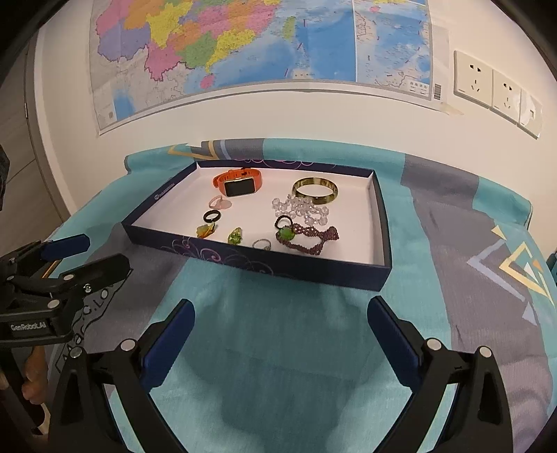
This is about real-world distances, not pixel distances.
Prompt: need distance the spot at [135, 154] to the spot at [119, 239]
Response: 36.8 cm.

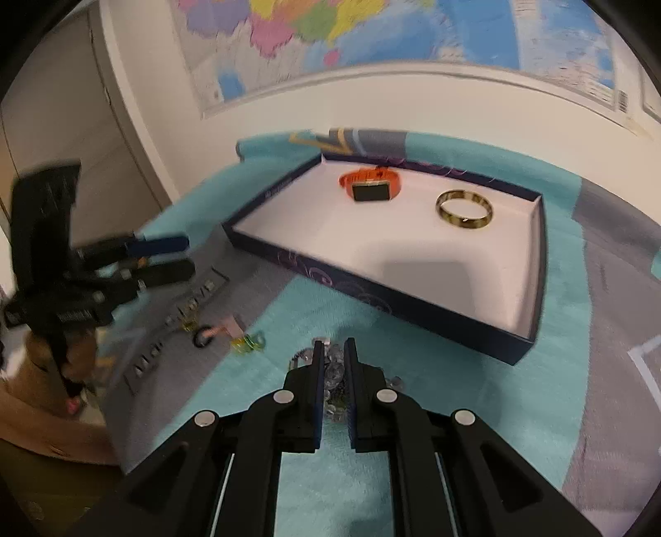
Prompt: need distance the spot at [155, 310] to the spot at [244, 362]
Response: 14.9 cm.

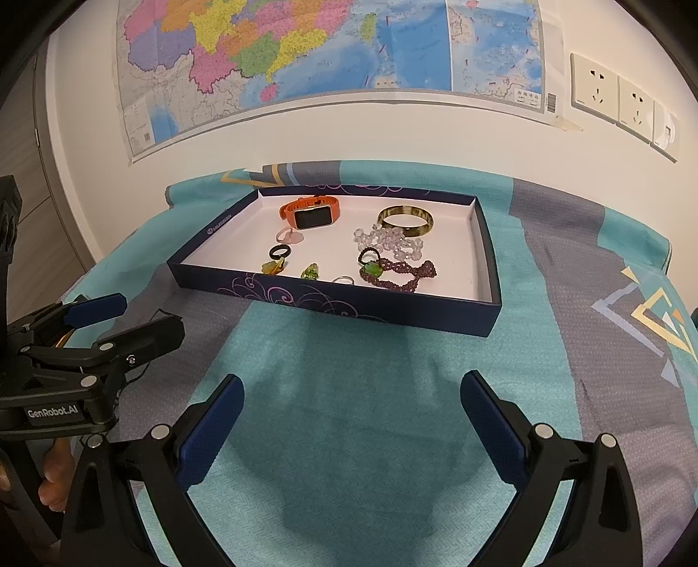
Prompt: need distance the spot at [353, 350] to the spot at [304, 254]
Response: 12.5 cm.

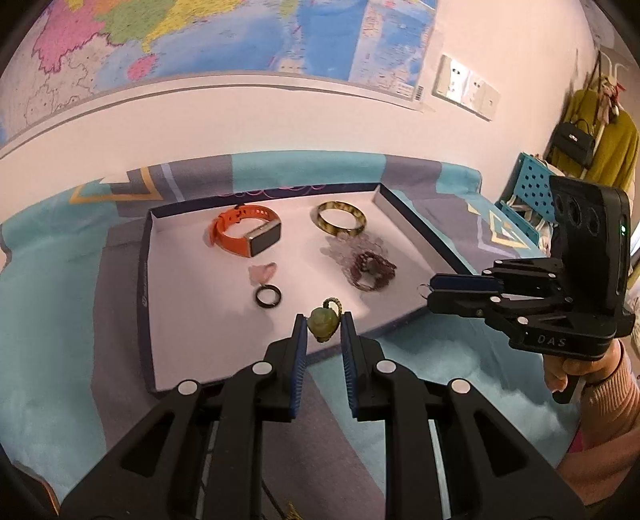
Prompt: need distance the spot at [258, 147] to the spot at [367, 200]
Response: 17.0 cm.

